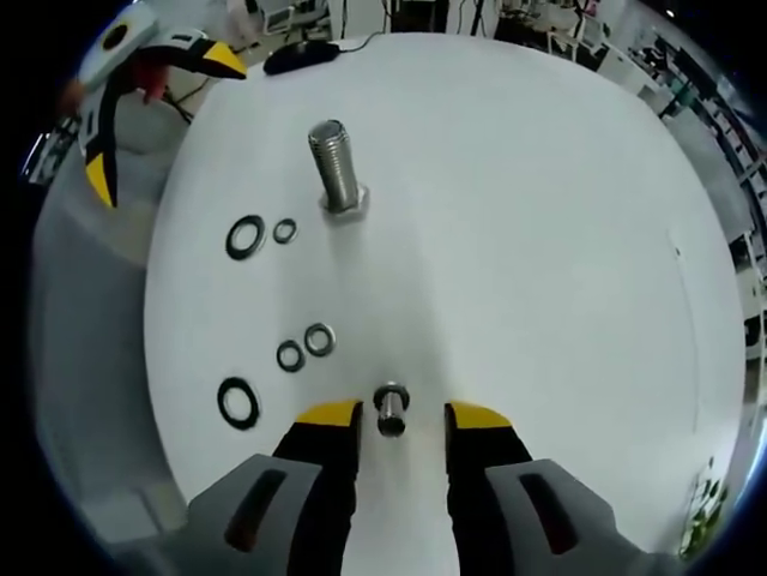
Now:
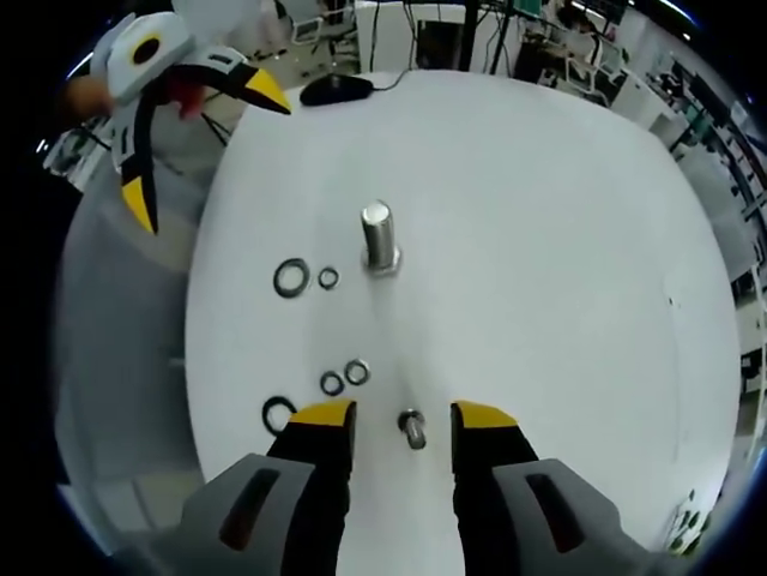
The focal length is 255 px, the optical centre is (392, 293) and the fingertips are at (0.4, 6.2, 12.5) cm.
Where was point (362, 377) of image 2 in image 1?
[325, 345]
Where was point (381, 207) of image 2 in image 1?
[331, 125]
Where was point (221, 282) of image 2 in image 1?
[177, 256]
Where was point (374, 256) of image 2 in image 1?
[332, 193]
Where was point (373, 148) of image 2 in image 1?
[338, 100]
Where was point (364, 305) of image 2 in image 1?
[326, 258]
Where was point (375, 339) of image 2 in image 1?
[340, 297]
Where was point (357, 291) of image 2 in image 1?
[317, 241]
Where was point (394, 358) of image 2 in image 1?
[365, 320]
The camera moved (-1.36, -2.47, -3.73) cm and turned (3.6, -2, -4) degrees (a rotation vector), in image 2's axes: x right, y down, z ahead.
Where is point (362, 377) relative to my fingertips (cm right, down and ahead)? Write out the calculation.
In image 1: (325, 345)
Lens distortion: small
With the camera's turn undone = (325, 345) rotated by (-3.6, 2, 4) degrees = (330, 357)
Shift in x = 330 - 362 = -32 px
Pixels from centre = 330 - 392 = -62 px
Depth = (focal length * move right - pixels from centre * move ahead) / shift = (255 * (-1.36) - (-62) * (-3.73)) / (-32) = (-346.8 - 231.26) / (-32) = -578.06 / (-32) = 18.1 cm
Right of the camera ~ -2.2 cm
Down from the camera ~ 6.2 cm
From the fingertips = (right, down, depth) - fingertips = (-2.2, 6.2, 18.1) - (0.4, 6.2, 12.5) = (-2.6, 0.0, 5.6) cm
Between the fingers? no
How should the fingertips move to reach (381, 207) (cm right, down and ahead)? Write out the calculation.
In image 1: (331, 125)
Lens distortion: too large to triangulate
Depth by eye ~ 14.6 cm
Right of the camera ~ -0.6 cm
Down from the camera ~ -5.2 cm
From the fingertips = (right, down, depth) - fingertips = (-0.6, -5.2, 14.6) - (0.4, 6.2, 12.5) = (-1.0, -11.4, 2.1) cm
Between the fingers? no
